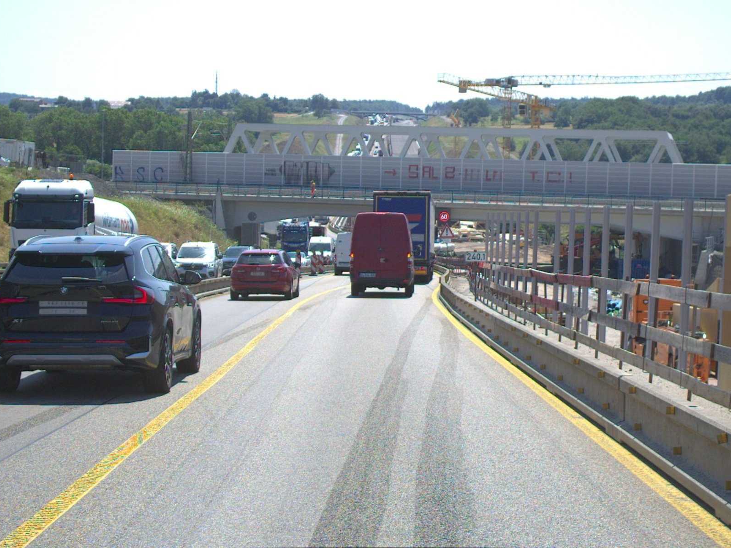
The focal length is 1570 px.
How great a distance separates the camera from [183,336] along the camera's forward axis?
16.3m

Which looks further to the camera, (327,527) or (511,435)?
(511,435)

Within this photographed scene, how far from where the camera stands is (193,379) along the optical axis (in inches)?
710

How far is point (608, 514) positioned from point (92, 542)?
303cm

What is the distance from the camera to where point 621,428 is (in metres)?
12.6

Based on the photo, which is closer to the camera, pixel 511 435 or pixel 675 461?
pixel 675 461

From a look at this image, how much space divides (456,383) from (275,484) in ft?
25.9

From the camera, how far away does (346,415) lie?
14315 millimetres

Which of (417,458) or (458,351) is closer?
(417,458)

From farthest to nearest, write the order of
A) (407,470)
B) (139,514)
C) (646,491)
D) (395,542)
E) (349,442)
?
(349,442) → (407,470) → (646,491) → (139,514) → (395,542)

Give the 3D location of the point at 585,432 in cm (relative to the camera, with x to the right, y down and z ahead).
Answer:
(187, 133, 1329)

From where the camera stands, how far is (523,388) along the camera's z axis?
1740 cm

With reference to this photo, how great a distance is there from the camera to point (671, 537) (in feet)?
27.5

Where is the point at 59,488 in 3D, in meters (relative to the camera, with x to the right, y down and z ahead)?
(-1.93, 1.35, 9.91)

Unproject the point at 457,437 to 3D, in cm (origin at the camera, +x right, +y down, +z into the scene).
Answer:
(75, 133, 1284)

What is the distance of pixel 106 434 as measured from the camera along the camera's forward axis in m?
12.7

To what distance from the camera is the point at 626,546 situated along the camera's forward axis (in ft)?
26.5

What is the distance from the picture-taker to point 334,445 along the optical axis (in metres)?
12.3

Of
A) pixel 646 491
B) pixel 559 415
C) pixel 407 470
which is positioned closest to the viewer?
pixel 646 491

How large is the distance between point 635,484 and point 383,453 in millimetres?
2119

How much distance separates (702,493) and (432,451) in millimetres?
2924

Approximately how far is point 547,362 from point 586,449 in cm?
670

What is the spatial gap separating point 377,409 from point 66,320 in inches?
120
